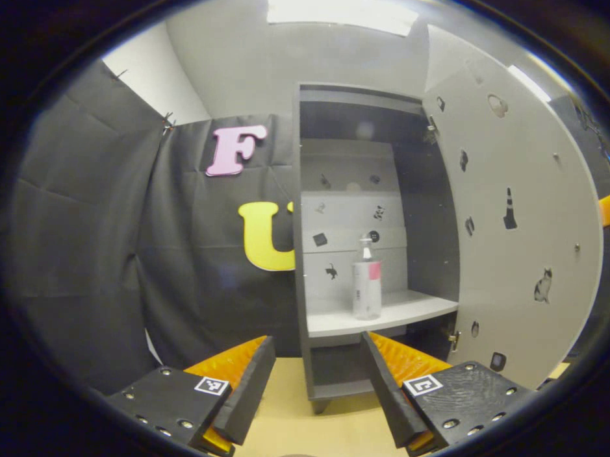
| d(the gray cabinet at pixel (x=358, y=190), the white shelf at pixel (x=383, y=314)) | 0.450 m |
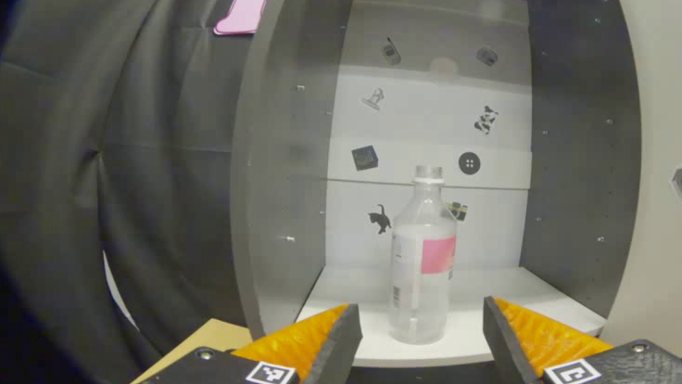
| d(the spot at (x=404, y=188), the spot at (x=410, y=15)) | 0.365 m |
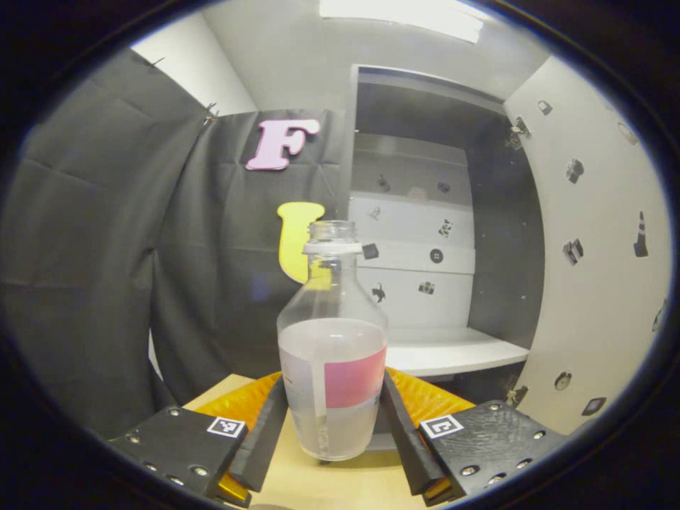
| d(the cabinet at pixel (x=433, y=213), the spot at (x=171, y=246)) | 0.892 m |
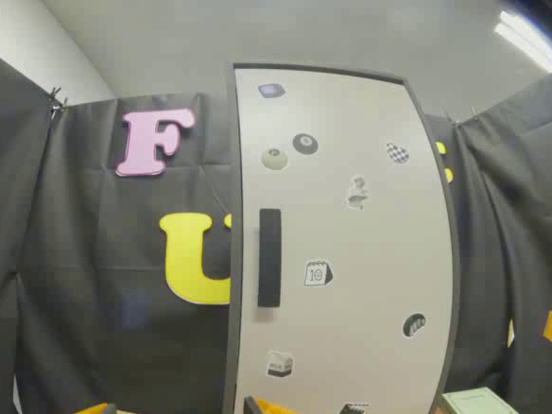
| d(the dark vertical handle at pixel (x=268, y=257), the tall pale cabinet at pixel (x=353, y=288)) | 0.137 m |
